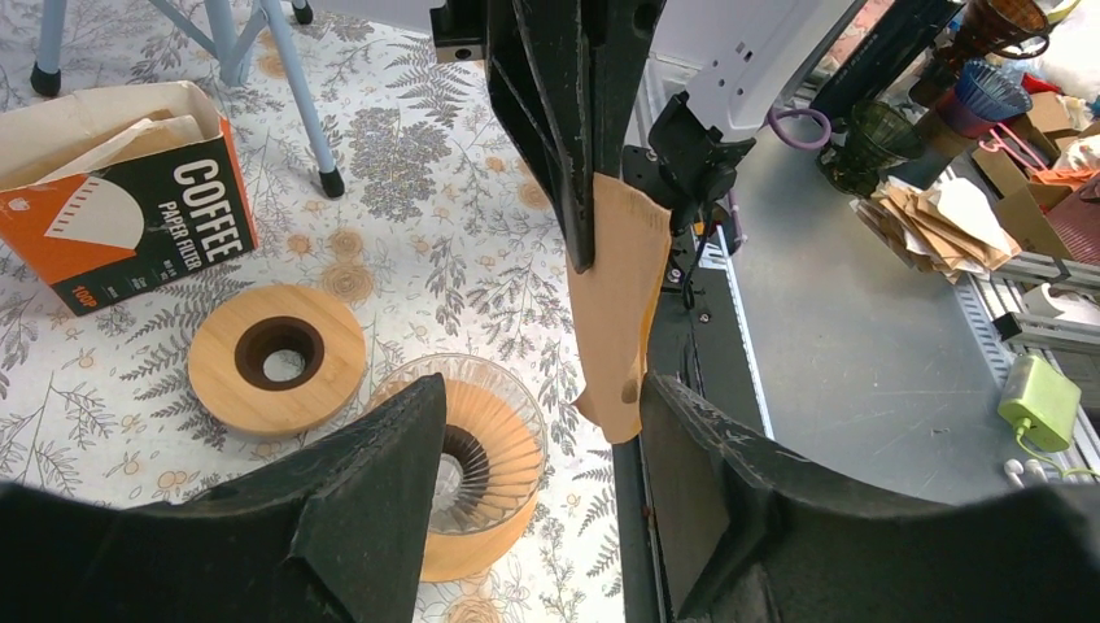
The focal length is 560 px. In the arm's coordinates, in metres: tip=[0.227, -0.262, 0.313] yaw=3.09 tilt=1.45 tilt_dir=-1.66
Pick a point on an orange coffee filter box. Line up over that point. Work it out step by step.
Orange coffee filter box: at (123, 207)
Going straight down, the gripper lands at: (457, 539)
Offset right in the picture: about -0.235 m
Offset up in the picture: about 0.192 m
Picture right, in the arm's axes = (cos(yaw), sin(yaw)) = (cos(3.09), sin(3.09)) = (-0.999, 0.052)
Picture up, in the arm's axes = (-sin(yaw), cos(yaw)) = (-0.052, -0.999)
Move = offset right * picture right + offset up * picture up = -0.235 * (-0.999, 0.052) + 0.192 * (-0.052, -0.999) = (0.225, -0.204) m
Target = tip + move = (0.227, -0.262) + (0.225, -0.204) = (0.452, -0.466) m
Length of the move = sqrt(0.225^2 + (-0.204)^2) = 0.304 m
Already lined up (within 0.02 m)? 0.304 >= 0.02, so no
